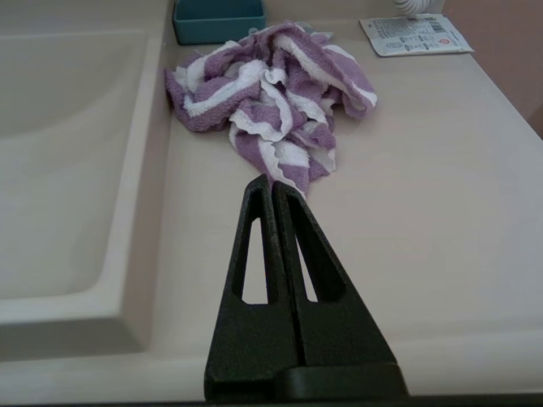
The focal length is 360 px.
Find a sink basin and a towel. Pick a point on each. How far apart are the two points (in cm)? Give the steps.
Sink basin: pixel (18, 267), depth ≈ 33.2 cm
Towel: pixel (262, 88), depth ≈ 34.3 cm
Offset in the image plane ≈ 28.0 cm
Depth offset = 34.3 - 33.2 = 1.1 cm
Straight-line distance = √(offset in the image plane² + depth offset²) = √(28.0² + 1.1²) = 28.0 cm
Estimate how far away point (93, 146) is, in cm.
40.6
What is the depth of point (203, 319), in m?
0.27
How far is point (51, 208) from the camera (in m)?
0.37
